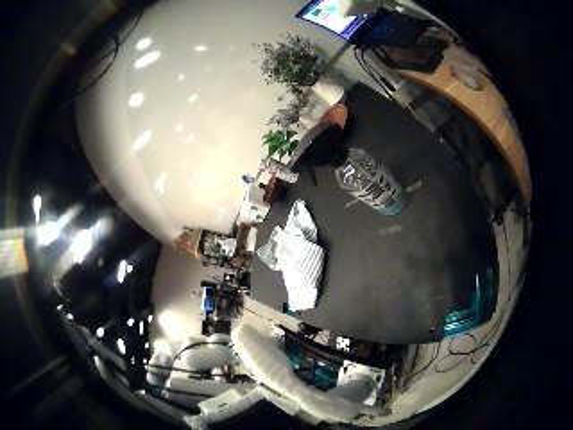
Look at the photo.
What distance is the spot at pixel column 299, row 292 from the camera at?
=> 382 mm
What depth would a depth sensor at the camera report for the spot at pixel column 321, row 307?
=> 312 mm
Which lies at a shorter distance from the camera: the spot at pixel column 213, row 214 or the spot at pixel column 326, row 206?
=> the spot at pixel column 326, row 206
